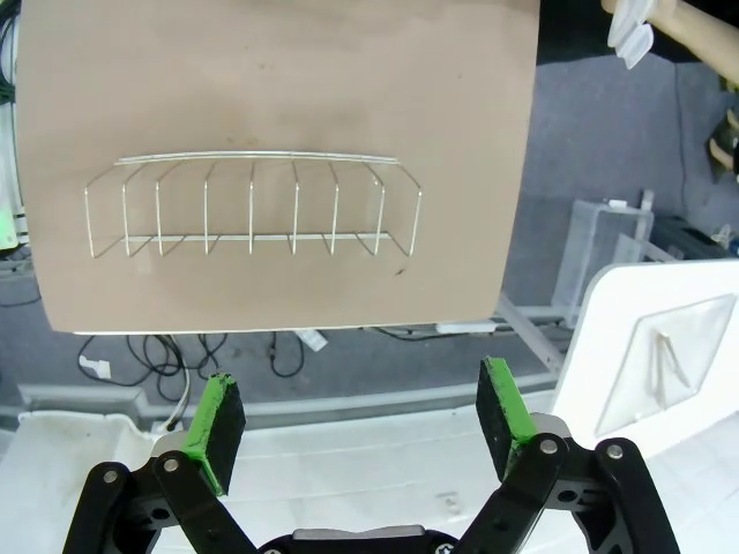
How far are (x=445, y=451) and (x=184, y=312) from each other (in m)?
1.410

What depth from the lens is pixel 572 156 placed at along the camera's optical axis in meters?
1.437

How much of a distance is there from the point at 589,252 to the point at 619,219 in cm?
26.0

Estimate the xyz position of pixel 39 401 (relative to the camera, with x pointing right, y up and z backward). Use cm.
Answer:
(-149.6, -52.1, -139.3)

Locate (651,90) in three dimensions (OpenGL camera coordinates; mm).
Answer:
(1193, 835, -1386)

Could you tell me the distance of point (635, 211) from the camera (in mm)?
1519

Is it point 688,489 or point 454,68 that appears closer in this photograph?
point 454,68

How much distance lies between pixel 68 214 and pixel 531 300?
1666 mm

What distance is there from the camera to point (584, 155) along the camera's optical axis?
1444 millimetres

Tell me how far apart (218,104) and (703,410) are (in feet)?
4.380

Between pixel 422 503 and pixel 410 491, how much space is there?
0.071 m

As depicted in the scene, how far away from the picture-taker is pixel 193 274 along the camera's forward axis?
0.444 metres

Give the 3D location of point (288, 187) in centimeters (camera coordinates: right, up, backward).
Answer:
(-9.1, 10.2, -42.8)

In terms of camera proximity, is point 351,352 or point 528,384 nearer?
point 351,352

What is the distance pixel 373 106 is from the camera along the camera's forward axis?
41.0cm

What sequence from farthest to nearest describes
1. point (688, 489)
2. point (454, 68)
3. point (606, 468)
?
point (688, 489)
point (454, 68)
point (606, 468)

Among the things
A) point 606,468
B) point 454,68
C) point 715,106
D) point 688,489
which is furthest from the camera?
point 715,106

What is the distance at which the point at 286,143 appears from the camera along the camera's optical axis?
40.9cm

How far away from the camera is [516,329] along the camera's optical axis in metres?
0.998

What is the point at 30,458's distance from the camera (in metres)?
1.136

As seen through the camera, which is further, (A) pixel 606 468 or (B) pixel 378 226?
(B) pixel 378 226

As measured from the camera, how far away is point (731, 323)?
0.752 meters

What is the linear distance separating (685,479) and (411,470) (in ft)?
4.045
